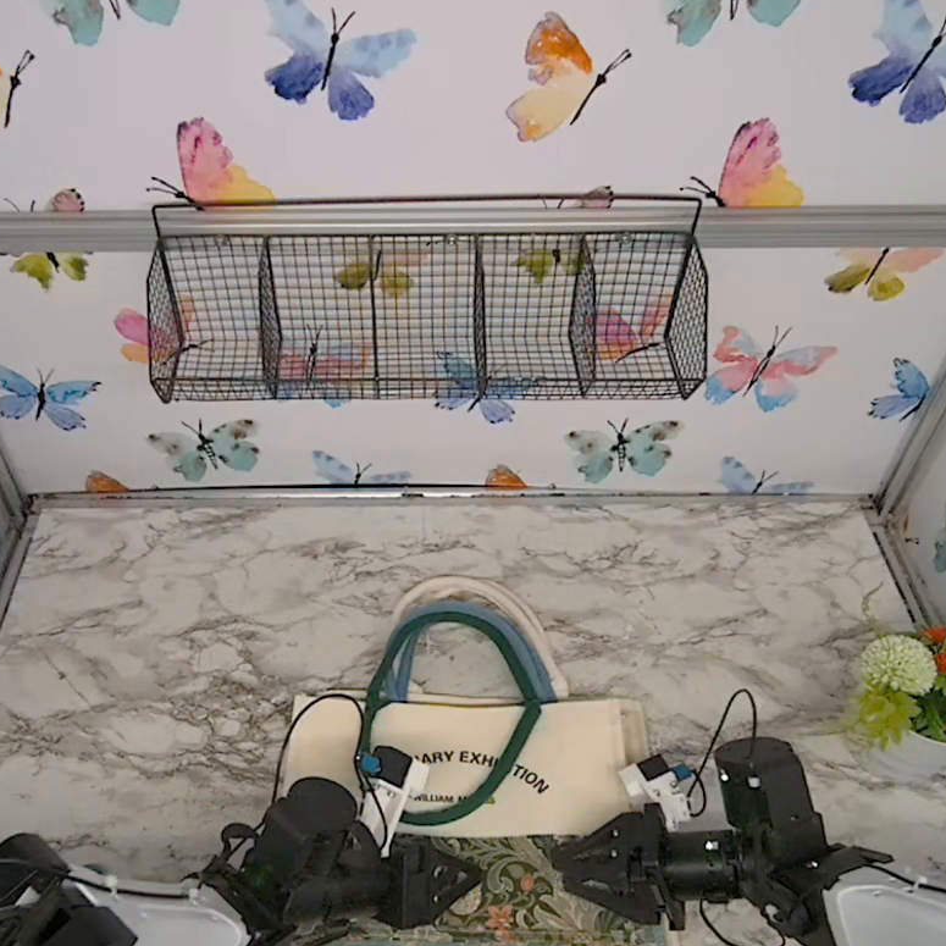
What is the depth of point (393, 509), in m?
1.241
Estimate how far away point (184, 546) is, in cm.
119.5
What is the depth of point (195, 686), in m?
1.049
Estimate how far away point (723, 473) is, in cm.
125.1
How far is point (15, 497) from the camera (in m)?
1.238
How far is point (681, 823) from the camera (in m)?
0.821
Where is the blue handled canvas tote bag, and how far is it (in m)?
(407, 658), 1.036 m
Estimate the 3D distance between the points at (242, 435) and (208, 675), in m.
0.339
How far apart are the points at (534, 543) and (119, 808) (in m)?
0.600
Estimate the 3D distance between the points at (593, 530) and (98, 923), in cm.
87.6
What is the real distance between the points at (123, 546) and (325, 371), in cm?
34.7
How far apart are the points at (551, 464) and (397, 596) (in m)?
0.302
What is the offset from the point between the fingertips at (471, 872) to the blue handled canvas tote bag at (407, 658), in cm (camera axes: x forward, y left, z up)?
19.0, 6.0, 18.2
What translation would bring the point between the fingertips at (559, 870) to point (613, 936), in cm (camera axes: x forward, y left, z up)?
-1.2, -4.6, -5.5
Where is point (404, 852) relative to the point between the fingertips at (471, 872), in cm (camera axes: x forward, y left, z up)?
-8.5, 6.1, 4.2
